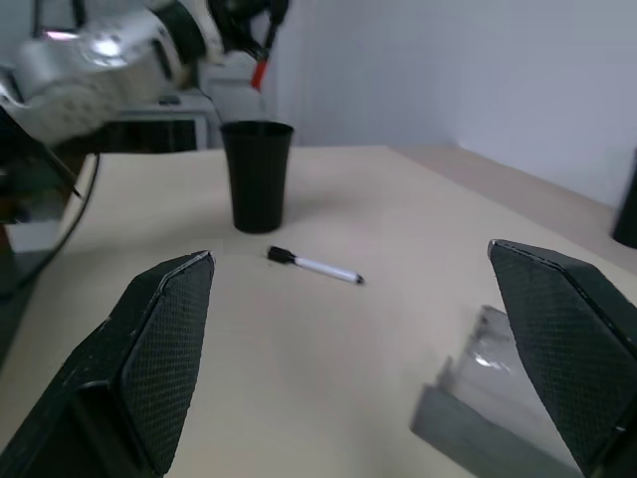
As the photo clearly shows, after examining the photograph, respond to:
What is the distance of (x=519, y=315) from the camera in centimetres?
8.7

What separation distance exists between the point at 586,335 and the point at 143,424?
0.074 m

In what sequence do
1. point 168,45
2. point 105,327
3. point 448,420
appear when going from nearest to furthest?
point 105,327 → point 448,420 → point 168,45

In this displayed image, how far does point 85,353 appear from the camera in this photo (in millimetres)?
59

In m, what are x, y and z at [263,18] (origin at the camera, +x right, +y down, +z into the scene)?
(-0.046, -0.198, 0.352)

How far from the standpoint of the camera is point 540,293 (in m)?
0.079

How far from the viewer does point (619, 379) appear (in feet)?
0.198

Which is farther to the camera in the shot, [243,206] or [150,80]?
[243,206]

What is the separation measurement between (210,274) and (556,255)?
7.7 cm

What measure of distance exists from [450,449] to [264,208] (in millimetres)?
300

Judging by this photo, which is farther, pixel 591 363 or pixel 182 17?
pixel 182 17

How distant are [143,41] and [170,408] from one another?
1.026 ft

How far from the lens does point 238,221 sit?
0.455m

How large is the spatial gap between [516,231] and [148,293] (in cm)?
54.2

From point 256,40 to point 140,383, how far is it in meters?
0.361

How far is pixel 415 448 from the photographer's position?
23.2 centimetres

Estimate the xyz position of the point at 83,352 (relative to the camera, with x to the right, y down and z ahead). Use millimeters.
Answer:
(-35, 17, 59)

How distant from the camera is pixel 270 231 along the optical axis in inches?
18.22

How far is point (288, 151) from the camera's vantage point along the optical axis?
0.438 metres

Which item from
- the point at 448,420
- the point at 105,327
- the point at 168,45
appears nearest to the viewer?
the point at 105,327

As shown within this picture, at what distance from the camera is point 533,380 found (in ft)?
0.267

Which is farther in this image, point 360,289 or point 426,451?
point 360,289

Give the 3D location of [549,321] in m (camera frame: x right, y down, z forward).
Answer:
(0.046, 0.016, 0.076)
